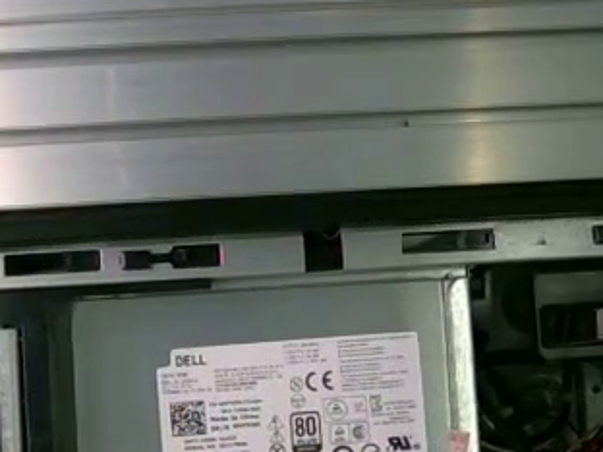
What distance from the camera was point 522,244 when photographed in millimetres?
224

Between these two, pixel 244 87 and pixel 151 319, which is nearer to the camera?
pixel 151 319

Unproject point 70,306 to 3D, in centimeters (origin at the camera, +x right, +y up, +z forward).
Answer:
(-6.7, -2.3, 21.5)

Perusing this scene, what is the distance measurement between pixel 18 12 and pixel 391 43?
19.0 centimetres

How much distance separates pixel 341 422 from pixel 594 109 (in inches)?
10.50

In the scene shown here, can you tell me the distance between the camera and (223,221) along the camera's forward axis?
0.214 metres

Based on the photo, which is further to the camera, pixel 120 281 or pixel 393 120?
pixel 393 120

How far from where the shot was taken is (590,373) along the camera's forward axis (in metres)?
0.374

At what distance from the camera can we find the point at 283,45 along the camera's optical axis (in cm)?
40.3

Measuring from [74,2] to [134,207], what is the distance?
0.729ft

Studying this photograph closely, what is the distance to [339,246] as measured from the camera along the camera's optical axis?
0.715ft

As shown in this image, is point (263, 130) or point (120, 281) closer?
point (120, 281)

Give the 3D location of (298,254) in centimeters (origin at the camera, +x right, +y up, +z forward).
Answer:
(-0.1, -0.8, 21.6)

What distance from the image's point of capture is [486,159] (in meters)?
0.406

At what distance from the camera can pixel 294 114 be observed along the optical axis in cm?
39.8

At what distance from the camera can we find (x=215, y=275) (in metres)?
0.213

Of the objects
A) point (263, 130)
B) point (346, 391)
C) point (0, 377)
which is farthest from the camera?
point (263, 130)

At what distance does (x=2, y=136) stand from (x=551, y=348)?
0.281m

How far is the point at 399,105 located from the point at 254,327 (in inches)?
8.44

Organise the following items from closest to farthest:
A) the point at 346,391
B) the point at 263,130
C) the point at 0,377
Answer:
the point at 0,377 < the point at 346,391 < the point at 263,130

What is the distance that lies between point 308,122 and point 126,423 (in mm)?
221

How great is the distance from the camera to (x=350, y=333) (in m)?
0.224

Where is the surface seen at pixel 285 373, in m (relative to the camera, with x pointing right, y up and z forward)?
(-0.005, -0.043, 0.220)
